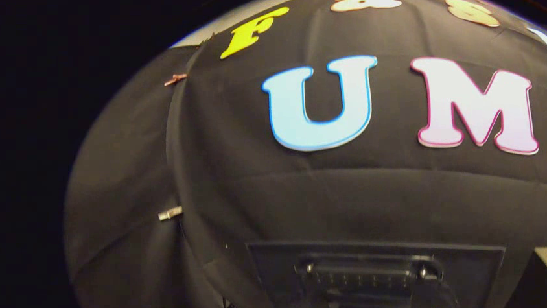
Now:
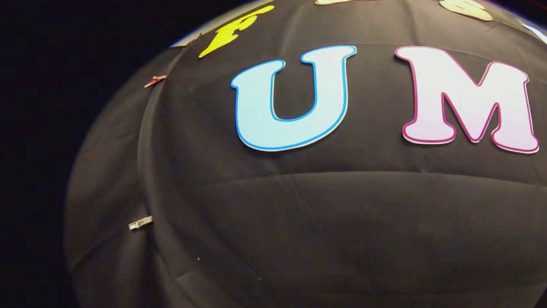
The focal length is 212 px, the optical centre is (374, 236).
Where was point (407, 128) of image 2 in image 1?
[422, 132]
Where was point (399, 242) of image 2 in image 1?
[416, 213]
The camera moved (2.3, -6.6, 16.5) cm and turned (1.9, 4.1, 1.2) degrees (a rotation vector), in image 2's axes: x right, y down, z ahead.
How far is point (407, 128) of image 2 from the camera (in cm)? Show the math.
Same point in image 1: (422, 132)
Lens distortion: too large to triangulate
Depth ≈ 31.1 cm
